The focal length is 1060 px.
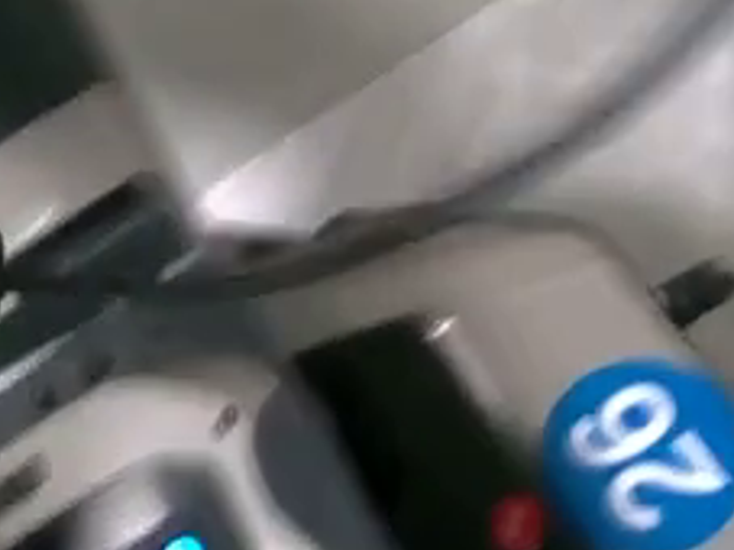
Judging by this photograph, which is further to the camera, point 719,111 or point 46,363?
point 719,111

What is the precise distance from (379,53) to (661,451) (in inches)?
19.86

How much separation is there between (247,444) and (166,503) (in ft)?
0.117

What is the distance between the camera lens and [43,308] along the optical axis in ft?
1.277

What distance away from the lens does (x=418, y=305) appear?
0.567m

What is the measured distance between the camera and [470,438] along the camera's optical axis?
530 millimetres

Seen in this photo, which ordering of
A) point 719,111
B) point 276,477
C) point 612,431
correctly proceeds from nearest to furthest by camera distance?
point 276,477, point 612,431, point 719,111

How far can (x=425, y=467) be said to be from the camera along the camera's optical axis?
0.532 metres

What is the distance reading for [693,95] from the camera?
0.839 meters

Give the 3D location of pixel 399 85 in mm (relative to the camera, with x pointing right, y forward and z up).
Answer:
(28, 938, 168)

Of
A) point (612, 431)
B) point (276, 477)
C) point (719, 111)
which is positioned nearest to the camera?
point (276, 477)

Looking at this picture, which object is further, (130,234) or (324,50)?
(324,50)

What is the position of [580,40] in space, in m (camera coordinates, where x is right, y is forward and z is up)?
(0.177, 0.886, 0.196)

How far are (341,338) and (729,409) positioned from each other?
0.653ft

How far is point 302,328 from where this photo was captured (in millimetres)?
585

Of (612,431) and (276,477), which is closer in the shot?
(276,477)

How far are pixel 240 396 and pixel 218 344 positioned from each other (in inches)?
1.15

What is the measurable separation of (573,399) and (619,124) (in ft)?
1.282

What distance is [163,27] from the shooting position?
2.530 feet

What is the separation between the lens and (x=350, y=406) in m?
0.558

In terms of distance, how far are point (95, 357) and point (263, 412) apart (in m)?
0.071

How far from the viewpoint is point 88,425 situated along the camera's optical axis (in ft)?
1.190

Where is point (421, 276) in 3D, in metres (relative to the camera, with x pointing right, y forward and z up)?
(0.029, 0.573, 0.000)
